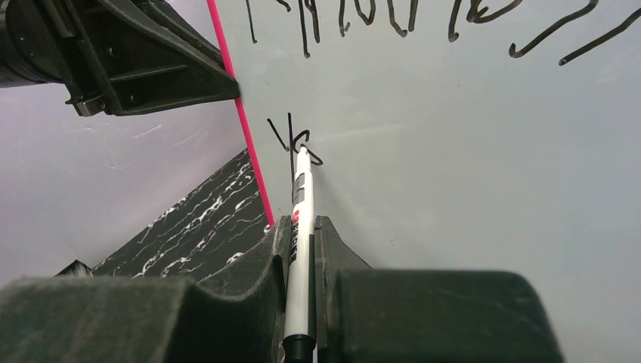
- Out of point column 85, row 125 and point column 173, row 128, which one is the farther away?
- Point column 173, row 128
- From the camera, how far is the white marker?
- Around 0.119 meters
